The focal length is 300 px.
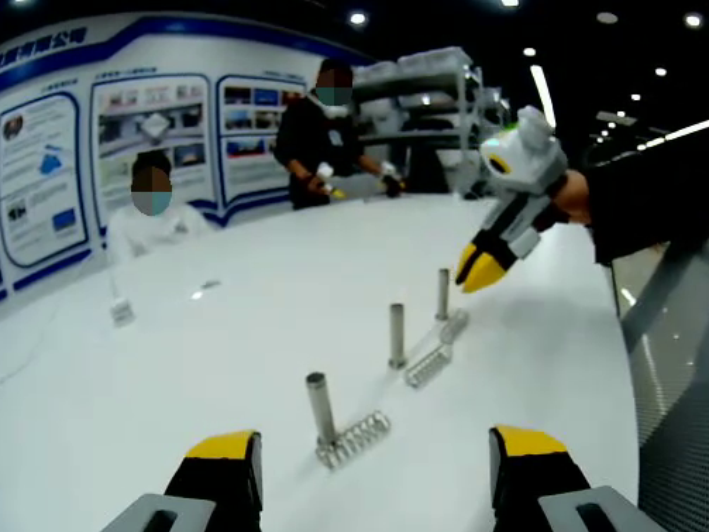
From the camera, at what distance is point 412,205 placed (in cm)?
125.2

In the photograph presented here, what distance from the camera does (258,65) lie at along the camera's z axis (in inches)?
81.05

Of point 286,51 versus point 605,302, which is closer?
point 605,302

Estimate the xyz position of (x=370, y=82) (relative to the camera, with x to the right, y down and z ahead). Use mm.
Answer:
(123, -1746, 2453)

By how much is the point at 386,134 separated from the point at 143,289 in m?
2.41

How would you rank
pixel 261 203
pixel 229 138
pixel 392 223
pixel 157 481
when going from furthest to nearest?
pixel 261 203
pixel 229 138
pixel 392 223
pixel 157 481

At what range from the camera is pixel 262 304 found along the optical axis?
1.301 feet

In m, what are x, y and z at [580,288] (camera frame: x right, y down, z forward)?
(0.354, 0.027, 0.372)

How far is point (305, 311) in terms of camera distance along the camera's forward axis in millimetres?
366

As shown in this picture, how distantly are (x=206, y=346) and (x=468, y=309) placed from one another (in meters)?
0.31

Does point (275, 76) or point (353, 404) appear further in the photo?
point (275, 76)

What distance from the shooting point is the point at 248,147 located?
2213 mm

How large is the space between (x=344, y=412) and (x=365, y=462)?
49 mm

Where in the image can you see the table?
(82, 370)

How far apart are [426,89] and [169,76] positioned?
2.24 metres

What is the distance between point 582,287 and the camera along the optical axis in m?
0.38

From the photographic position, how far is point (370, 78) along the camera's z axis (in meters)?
2.44

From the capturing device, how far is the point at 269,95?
7.325ft
